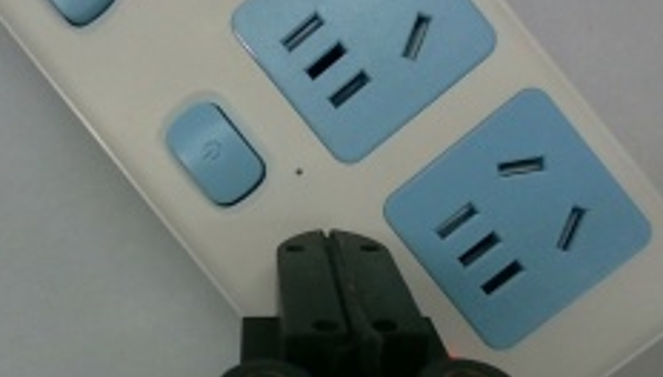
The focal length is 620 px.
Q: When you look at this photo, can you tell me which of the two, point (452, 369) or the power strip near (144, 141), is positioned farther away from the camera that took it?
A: power strip near (144, 141)
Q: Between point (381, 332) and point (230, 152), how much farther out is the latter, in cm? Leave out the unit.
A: 3.4
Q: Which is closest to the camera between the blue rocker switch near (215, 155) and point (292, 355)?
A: point (292, 355)
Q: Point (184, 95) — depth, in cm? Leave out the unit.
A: 11.0
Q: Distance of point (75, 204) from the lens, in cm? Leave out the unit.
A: 13.9
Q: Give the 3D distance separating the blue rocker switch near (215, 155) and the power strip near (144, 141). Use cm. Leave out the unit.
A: 1.4
